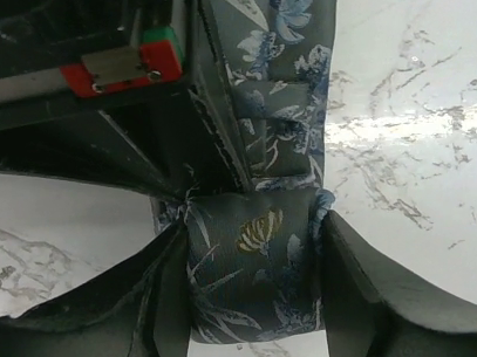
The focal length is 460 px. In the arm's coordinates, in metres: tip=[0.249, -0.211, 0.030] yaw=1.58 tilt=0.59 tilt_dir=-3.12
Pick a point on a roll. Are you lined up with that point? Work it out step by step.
Roll: at (253, 273)
Where the gripper would land: (257, 220)
Gap right in the image ≈ 0.000 m
Gap up in the image ≈ -0.006 m
Image right, in the arm's axes = (cos(yaw), sin(yaw)) = (cos(1.58), sin(1.58)) = (-0.009, 1.000)
Image up, in the arm's axes = (-sin(yaw), cos(yaw)) = (-1.000, -0.009)
Move = gap right × image right + gap up × image up = 0.000 × (-0.009, 1.000) + (-0.006) × (-1.000, -0.009) = (0.006, 0.000) m
Target = tip + move = (0.249, -0.211) + (0.006, 0.000) = (0.255, -0.211) m
Length of the move = √(0.006² + 0.000²) = 0.006 m
Lined up (within 0.02 m)? 0.006 < 0.02, so yes
